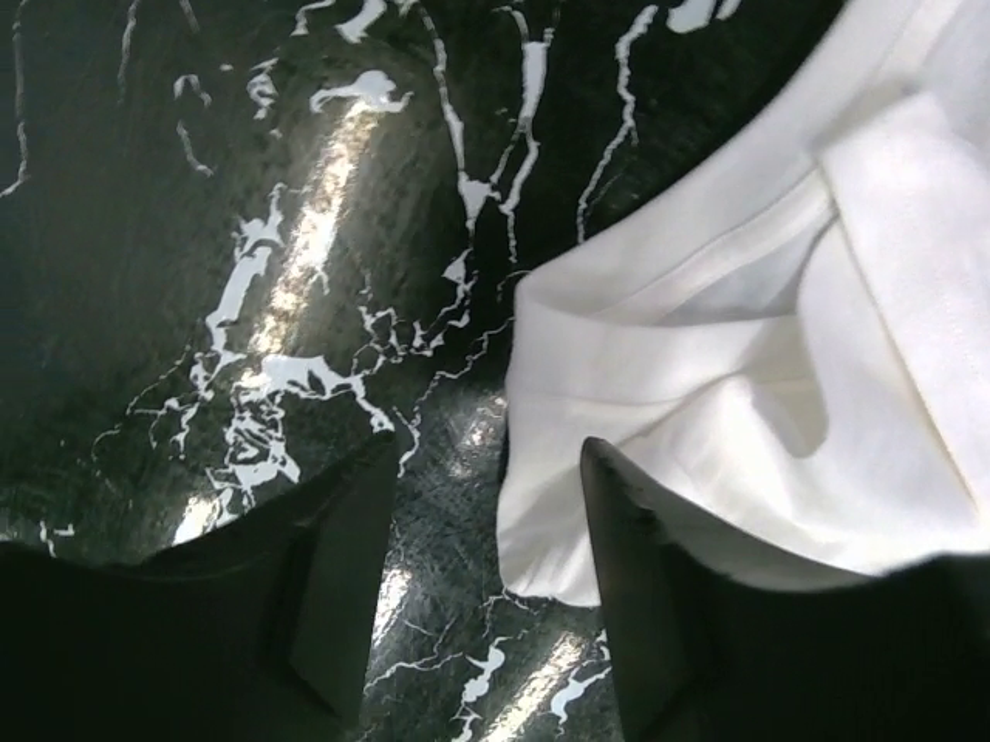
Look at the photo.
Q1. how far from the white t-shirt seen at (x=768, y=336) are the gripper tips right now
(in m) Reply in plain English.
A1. Right now, the white t-shirt seen at (x=768, y=336) is 0.080 m from the gripper tips.

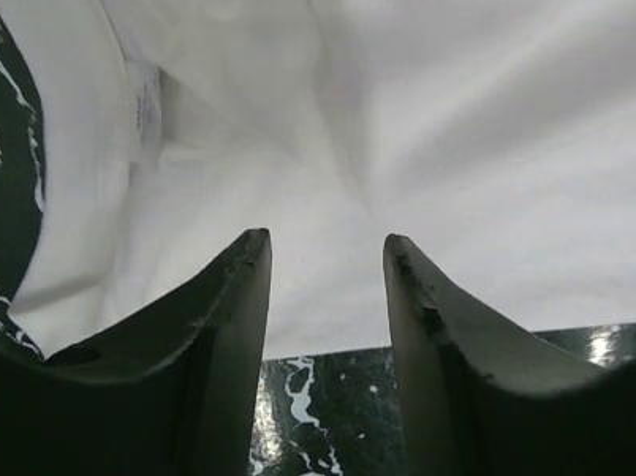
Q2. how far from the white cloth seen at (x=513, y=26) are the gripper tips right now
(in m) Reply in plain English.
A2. Right now, the white cloth seen at (x=513, y=26) is 0.076 m from the gripper tips.

